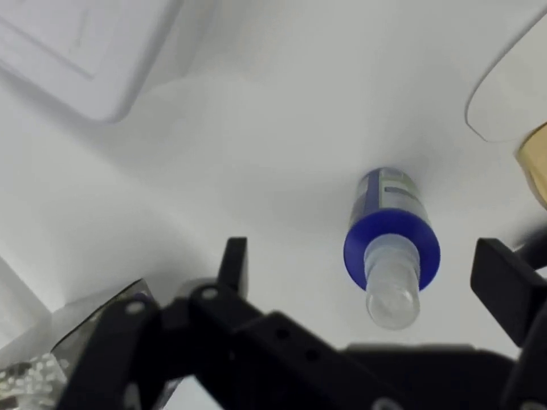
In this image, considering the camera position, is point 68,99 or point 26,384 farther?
point 26,384

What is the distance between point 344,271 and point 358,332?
0.208 ft

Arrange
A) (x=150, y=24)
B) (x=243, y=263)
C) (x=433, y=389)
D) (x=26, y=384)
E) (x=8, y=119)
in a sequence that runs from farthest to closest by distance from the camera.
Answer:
1. (x=8, y=119)
2. (x=26, y=384)
3. (x=150, y=24)
4. (x=243, y=263)
5. (x=433, y=389)

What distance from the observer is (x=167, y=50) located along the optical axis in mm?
368

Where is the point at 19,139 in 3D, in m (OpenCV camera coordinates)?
(-0.256, -0.066, 0.427)

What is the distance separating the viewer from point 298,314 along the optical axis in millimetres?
404

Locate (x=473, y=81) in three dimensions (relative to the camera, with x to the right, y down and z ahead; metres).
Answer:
(0.153, -0.095, 0.318)

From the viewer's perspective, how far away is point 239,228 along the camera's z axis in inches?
15.55

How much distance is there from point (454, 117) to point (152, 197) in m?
0.279

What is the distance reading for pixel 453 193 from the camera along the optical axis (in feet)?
1.125

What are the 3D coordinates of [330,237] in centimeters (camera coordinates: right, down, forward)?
(5.2, 3.0, 37.7)

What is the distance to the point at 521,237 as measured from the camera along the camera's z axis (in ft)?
1.116

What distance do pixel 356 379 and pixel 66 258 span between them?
443 mm

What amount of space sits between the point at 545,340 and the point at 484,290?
6.3 centimetres

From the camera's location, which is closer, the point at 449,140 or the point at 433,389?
the point at 433,389

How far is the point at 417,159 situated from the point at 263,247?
0.159 m

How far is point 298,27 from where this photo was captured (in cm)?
33.8

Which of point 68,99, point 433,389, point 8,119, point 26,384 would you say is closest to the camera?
point 433,389

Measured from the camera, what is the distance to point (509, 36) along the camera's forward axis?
0.306 metres

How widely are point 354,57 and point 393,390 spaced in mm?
304

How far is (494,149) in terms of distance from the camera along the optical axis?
327 millimetres

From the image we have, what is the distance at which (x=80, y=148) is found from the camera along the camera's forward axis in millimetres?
413

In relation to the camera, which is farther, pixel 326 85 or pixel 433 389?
pixel 326 85
